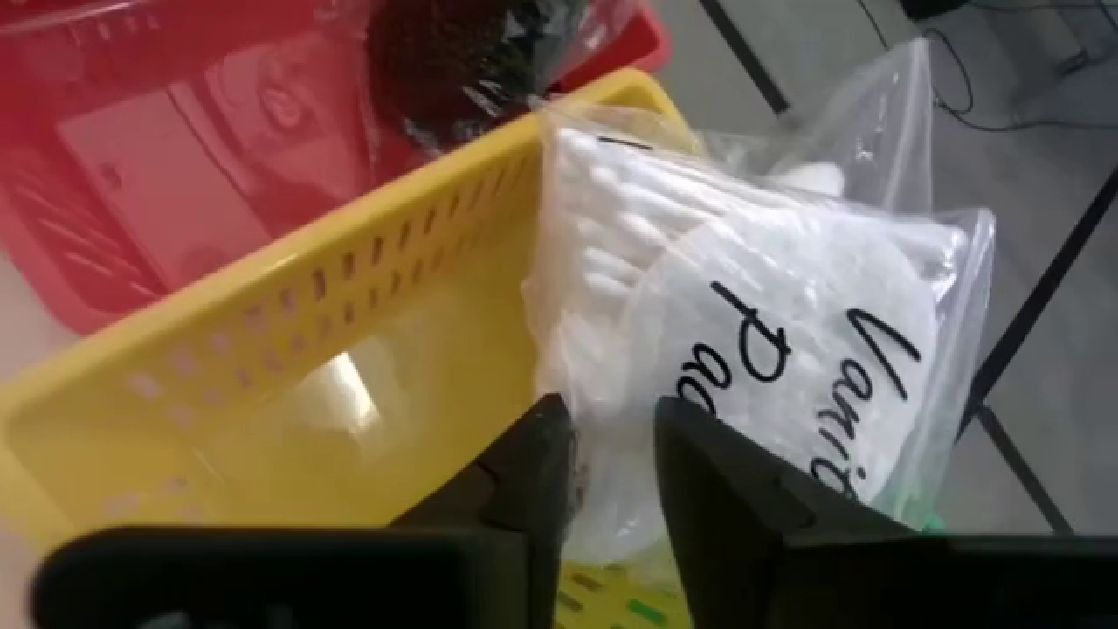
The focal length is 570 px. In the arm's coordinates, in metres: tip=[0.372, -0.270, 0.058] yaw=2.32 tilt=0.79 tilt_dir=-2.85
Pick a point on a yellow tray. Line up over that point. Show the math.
Yellow tray: pixel (282, 402)
Going straight down, the gripper lands at: (614, 413)
Gap right in the picture ≈ -0.060 m
Gap up in the picture ≈ 0.008 m
Picture right, in the arm's axes = (cos(yaw), sin(yaw)) = (cos(2.32), sin(2.32)) = (-0.681, 0.732)
Picture up, in the arm's axes = (-sin(yaw), cos(yaw)) = (-0.732, -0.681)
Move = gap right · picture right + gap up · picture up = -0.060 · (-0.681, 0.732) + 0.008 · (-0.732, -0.681) = (0.035, -0.049) m
Goal = tip + move = (0.372, -0.270) + (0.035, -0.049) = (0.407, -0.319) m
Distance to move = √(0.035² + (-0.049)²) = 0.060 m
Lined up to begin with (within 0.02 m)? 0.060 ≥ 0.02, so no
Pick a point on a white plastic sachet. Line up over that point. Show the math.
White plastic sachet: pixel (731, 294)
Going straight down, the gripper lands at: (614, 413)
Gap right in the picture ≈ 0.012 m
Gap up in the picture ≈ 0.019 m
Picture right, in the arm's axes = (cos(yaw), sin(yaw)) = (cos(2.32), sin(2.32)) = (-0.681, 0.732)
Picture up, in the arm's axes = (-sin(yaw), cos(yaw)) = (-0.732, -0.681)
Move = gap right · picture right + gap up · picture up = 0.012 · (-0.681, 0.732) + 0.019 · (-0.732, -0.681) = (-0.022, -0.004) m
Goal = tip + move = (0.372, -0.270) + (-0.022, -0.004) = (0.350, -0.274) m
Distance to move = √((-0.022)² + (-0.004)²) = 0.022 m
Lined up to begin with (within 0.02 m)? 0.022 ≥ 0.02, so no
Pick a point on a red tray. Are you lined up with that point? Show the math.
Red tray: pixel (184, 147)
Going straight down, the gripper lands at: (614, 413)
Gap right in the picture ≈ -0.095 m
Gap up in the picture ≈ 0.074 m
Picture right, in the arm's axes = (cos(yaw), sin(yaw)) = (cos(2.32), sin(2.32)) = (-0.681, 0.732)
Picture up, in the arm's axes = (-sin(yaw), cos(yaw)) = (-0.732, -0.681)
Move = gap right · picture right + gap up · picture up = -0.095 · (-0.681, 0.732) + 0.074 · (-0.732, -0.681) = (0.011, -0.120) m
Goal = tip + move = (0.372, -0.270) + (0.011, -0.120) = (0.383, -0.390) m
Distance to move = √(0.011² + (-0.120)²) = 0.121 m
Lined up (within 0.02 m)? 0.121 ≥ 0.02, so no
